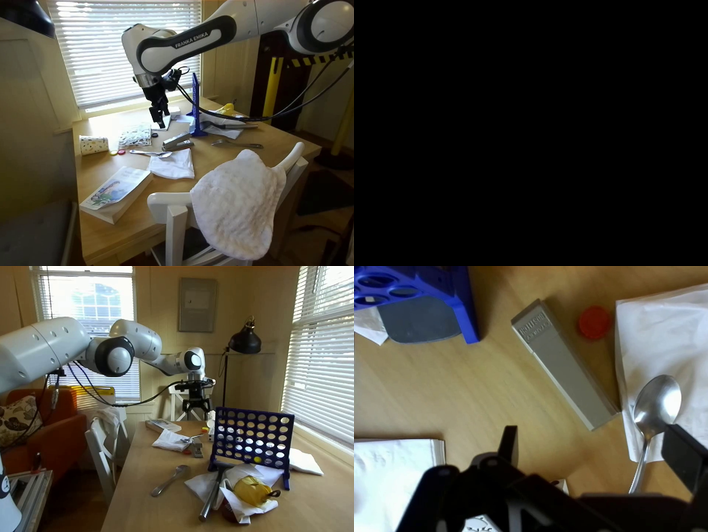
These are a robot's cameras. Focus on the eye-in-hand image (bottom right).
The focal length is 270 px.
> Based on this photo, what's the distance between the grey stapler at (563,367) and the metal spoon at (655,404)? I need it in mm.
93
> Note to self: check how much farther the point at (539,419) is from the camera than the metal spoon at (655,404). I need it in mm.
50
> Estimate the distance from the camera to the point at (383,515). I need it in mm.
353
